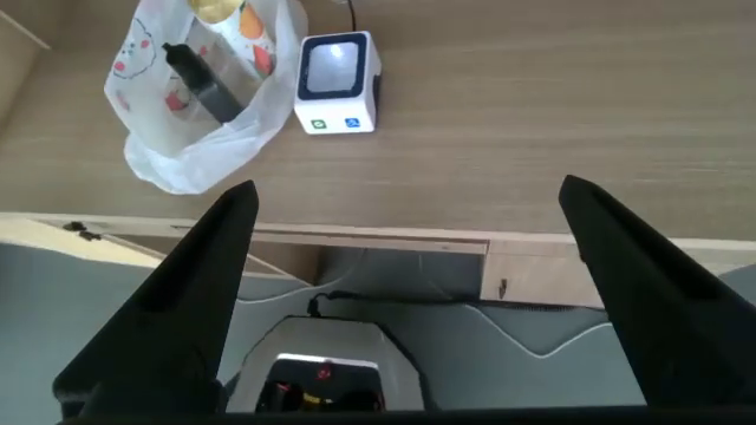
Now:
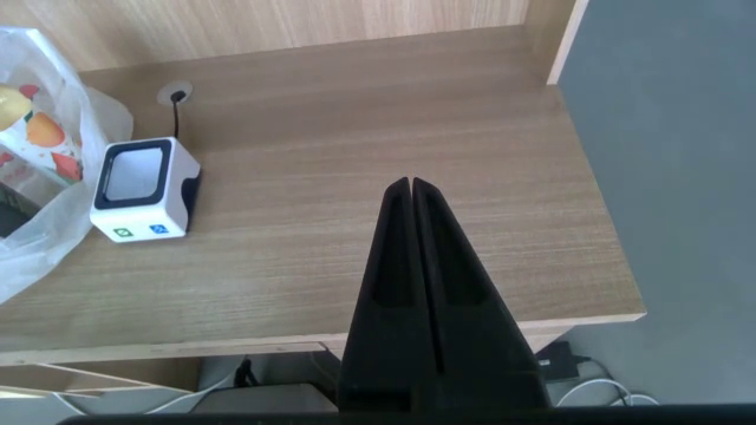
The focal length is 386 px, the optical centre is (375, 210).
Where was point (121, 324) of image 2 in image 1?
[322, 205]
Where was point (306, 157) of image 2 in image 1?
[489, 61]
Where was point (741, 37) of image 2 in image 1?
out of view
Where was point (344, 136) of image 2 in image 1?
[530, 40]
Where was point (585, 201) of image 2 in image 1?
out of view
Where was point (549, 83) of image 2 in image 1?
out of view
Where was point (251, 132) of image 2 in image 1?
[428, 33]
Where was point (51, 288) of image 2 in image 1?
[257, 169]
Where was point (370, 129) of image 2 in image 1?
[559, 33]
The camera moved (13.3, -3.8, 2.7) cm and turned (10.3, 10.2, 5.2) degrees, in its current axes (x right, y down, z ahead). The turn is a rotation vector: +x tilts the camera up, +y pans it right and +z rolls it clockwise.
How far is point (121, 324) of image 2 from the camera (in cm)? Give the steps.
Same point in image 1: (322, 205)
Lens distortion: small
With the camera's turn undone = (322, 205) rotated by (-10.3, -10.2, -5.2) degrees = (251, 285)
Parallax in x = 251 - 121 = 130 px
Pixels from centre = 251 - 375 = -124 px
Depth = (focal length * move right - pixels from centre * move ahead) / parallax = (386 * 13.3 - (-124) * 2.7) / 130 = (5133.8 - (-334.8)) / 130 = 5468.6 / 130 = 42.1 cm
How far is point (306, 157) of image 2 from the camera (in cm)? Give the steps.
Same point in image 1: (489, 61)
Lens distortion: small
With the camera's turn undone = (489, 61) rotated by (-10.3, -10.2, -5.2) degrees = (404, 134)
Parallax in x = 404 - 306 = 98 px
Pixels from centre = 404 - 375 = 29 px
Depth = (focal length * move right - pixels from centre * move ahead) / parallax = (386 * 13.3 - 29 * 2.7) / 98 = (5133.8 - 78.3) / 98 = 5055.5 / 98 = 51.6 cm
